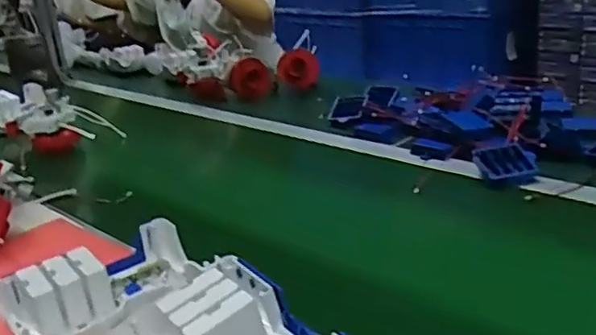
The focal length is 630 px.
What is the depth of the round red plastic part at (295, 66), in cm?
135.5
